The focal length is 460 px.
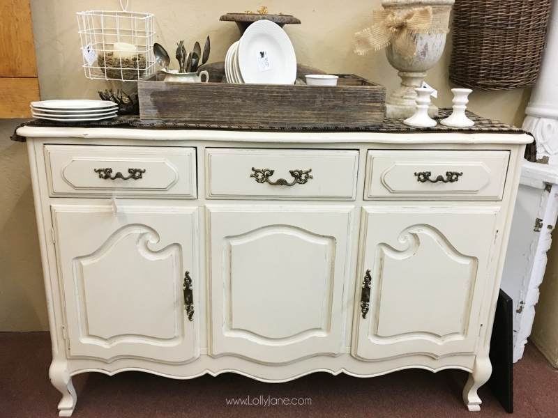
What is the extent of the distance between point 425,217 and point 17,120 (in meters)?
1.46

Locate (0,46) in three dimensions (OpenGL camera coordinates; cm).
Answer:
(-91, 53, -149)

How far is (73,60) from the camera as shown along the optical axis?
1598mm

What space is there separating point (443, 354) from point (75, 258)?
1.16 m

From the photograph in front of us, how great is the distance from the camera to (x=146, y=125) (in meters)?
1.23

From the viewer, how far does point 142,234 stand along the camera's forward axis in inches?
51.0

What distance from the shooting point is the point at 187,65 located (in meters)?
1.38

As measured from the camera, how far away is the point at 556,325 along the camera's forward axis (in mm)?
1771

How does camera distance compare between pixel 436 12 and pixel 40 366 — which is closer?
pixel 436 12

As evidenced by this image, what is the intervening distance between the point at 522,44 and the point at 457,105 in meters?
0.47

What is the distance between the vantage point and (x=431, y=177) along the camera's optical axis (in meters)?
1.27

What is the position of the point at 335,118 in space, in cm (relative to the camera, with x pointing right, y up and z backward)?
(16, 25, -126)

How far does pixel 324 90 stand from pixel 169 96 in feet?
1.36

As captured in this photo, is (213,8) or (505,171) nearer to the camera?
(505,171)

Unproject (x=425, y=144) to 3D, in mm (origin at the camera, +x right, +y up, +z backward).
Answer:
(402, 177, -1249)

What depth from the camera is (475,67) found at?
1.57 meters

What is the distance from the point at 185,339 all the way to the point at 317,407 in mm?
524

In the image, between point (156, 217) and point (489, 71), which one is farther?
point (489, 71)

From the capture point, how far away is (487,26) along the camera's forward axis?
151 centimetres

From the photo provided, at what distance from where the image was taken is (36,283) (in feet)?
6.02

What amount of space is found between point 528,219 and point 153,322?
4.42 feet
